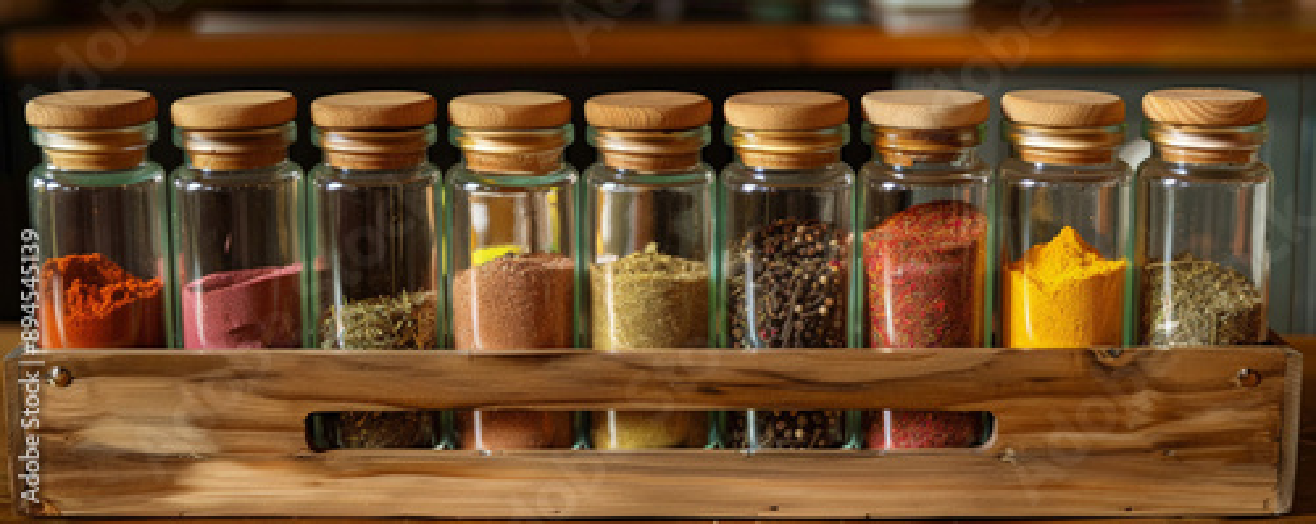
Query: How much does the glass spice jar seen at (511, 248) measure along its longest side?
Result: Looks like 12.0cm.
Query: The green dried herb seen at (385, 335): how wide?
Result: Around 3.9cm, I'd say.
Query: how long is the dark red chili powder seen at (927, 306)
Result: 8.2cm or so.
